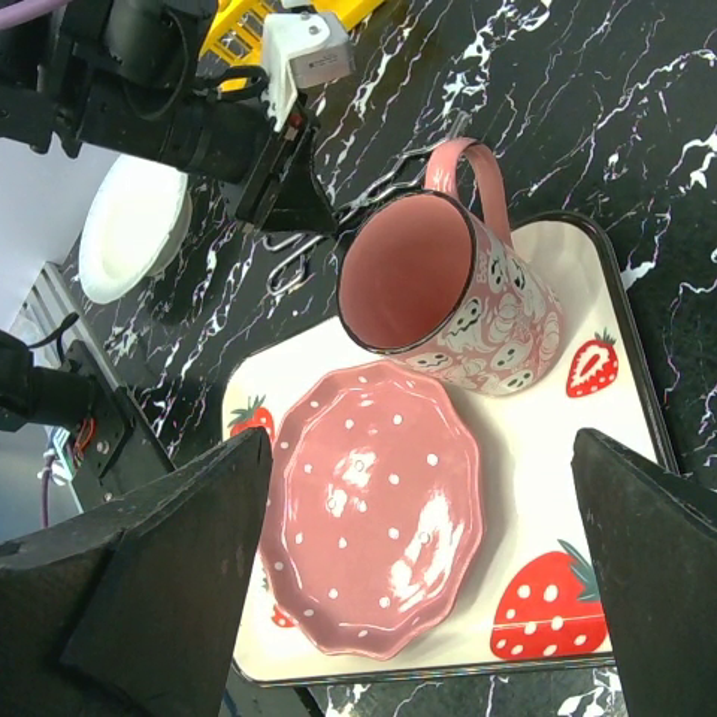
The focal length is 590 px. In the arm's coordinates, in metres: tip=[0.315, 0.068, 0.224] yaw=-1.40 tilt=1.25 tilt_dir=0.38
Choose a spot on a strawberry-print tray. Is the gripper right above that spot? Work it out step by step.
Strawberry-print tray: pixel (526, 613)
Spot straight below the gripper: (629, 501)
Gap right in the picture ≈ -0.065 m
Gap up in the picture ≈ -0.060 m
Picture right, in the arm's axes = (cos(yaw), sin(yaw)) = (cos(-1.40), sin(-1.40)) = (0.170, -0.985)
Picture up, in the arm's axes = (-sin(yaw), cos(yaw)) = (0.985, 0.170)
Move = gap right × picture right + gap up × picture up = -0.065 × (0.170, -0.985) + (-0.060) × (0.985, 0.170) = (-0.070, 0.054) m
New position = tip + move = (0.315, 0.068) + (-0.070, 0.054) = (0.245, 0.122) m
Distance to move = √((-0.070)² + 0.054²) = 0.088 m
Lined up (within 0.02 m)? 0.088 ≥ 0.02, so no
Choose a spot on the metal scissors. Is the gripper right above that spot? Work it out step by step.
Metal scissors: pixel (280, 283)
Spot straight below the gripper: (629, 501)
Gap right in the picture ≈ -0.294 m
Gap up in the picture ≈ 0.212 m
Picture right, in the arm's axes = (cos(yaw), sin(yaw)) = (cos(-1.40), sin(-1.40)) = (0.170, -0.985)
Picture up, in the arm's axes = (-sin(yaw), cos(yaw)) = (0.985, 0.170)
Move = gap right × picture right + gap up × picture up = -0.294 × (0.170, -0.985) + 0.212 × (0.985, 0.170) = (0.159, 0.326) m
New position = tip + move = (0.315, 0.068) + (0.159, 0.326) = (0.474, 0.394) m
Distance to move = √(0.159² + 0.326²) = 0.363 m
Lined up (within 0.02 m)? 0.363 ≥ 0.02, so no
